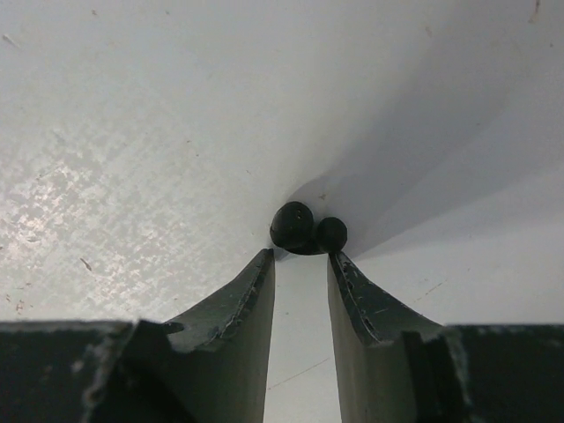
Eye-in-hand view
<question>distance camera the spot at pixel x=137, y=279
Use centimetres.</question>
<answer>16.9 centimetres</answer>
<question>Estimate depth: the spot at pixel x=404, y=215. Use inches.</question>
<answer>5.3 inches</answer>
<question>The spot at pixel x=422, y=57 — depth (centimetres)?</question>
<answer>10.2 centimetres</answer>
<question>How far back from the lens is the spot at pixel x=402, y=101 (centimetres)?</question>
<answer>11.0 centimetres</answer>
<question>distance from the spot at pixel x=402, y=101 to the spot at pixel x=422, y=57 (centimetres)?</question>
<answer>1.3 centimetres</answer>
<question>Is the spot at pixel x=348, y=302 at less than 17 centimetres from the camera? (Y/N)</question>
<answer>Y</answer>
